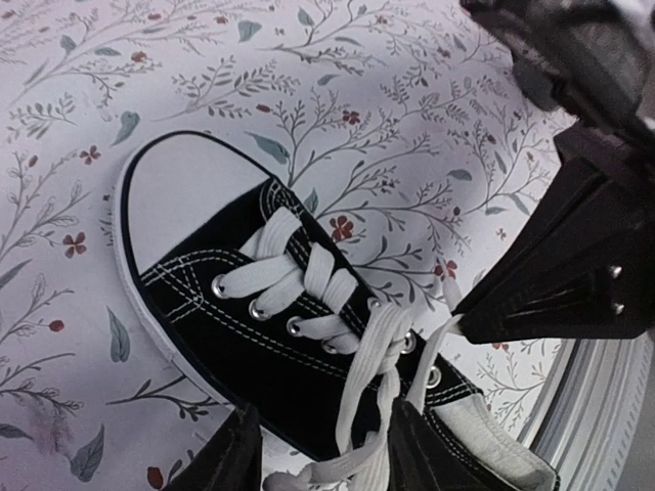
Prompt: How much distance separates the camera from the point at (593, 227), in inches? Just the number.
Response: 3.5

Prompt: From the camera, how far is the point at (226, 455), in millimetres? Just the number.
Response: 64

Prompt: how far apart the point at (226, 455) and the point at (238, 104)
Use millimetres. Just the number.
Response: 201

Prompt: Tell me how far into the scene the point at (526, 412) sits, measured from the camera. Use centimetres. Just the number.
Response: 19.3

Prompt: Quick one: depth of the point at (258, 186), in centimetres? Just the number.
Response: 14.3

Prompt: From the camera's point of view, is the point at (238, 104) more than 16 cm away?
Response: yes

